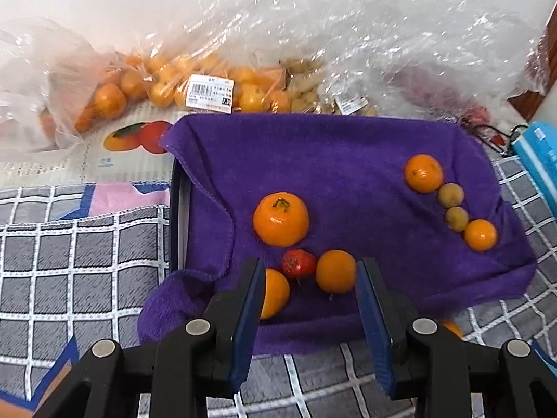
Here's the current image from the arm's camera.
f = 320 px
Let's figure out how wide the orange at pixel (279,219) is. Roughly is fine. 4 cm
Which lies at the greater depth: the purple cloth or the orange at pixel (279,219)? The purple cloth
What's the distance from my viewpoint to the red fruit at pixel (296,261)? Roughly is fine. 23 cm
